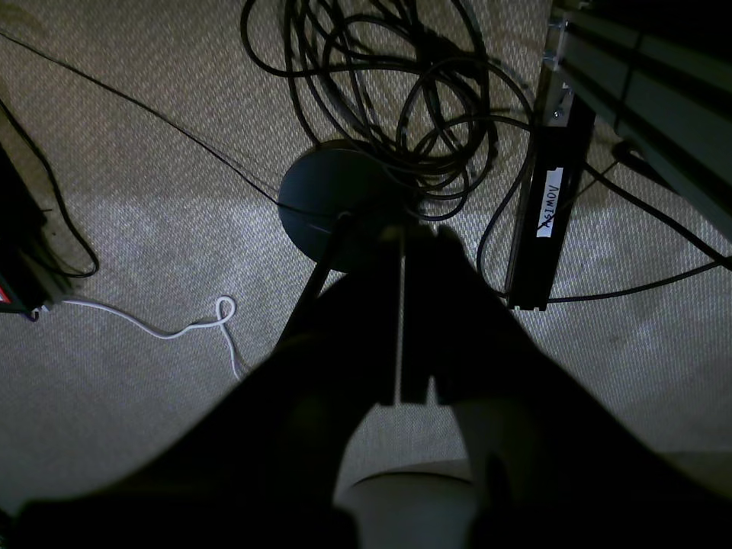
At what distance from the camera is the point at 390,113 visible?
60.9 cm

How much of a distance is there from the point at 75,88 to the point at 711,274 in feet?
3.456

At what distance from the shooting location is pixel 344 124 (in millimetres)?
632

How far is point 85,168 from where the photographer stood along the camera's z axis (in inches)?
30.60

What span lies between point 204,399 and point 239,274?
400mm

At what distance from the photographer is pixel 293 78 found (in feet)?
2.003

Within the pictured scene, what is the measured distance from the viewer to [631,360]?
731 millimetres

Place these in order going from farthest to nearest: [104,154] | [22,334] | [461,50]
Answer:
[22,334]
[104,154]
[461,50]

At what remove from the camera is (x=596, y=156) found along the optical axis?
0.564 metres

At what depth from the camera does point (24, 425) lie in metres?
1.276

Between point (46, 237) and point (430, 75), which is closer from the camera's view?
point (430, 75)

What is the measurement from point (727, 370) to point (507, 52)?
0.709m

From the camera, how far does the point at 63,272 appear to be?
93.0 cm

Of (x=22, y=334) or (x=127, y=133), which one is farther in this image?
(x=22, y=334)

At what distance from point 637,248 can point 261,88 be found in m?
0.629

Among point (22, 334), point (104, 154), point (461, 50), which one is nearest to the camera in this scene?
point (461, 50)

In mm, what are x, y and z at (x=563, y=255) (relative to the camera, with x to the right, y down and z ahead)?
(328, -32, 654)

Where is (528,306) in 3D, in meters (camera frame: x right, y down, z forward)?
(0.291, 0.058, 0.712)

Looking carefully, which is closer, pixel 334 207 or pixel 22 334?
pixel 334 207

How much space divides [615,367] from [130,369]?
1074 millimetres

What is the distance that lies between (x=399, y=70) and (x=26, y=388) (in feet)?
4.017

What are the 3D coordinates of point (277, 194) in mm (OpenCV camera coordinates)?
(-143, -133, 718)

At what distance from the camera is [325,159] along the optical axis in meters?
0.659
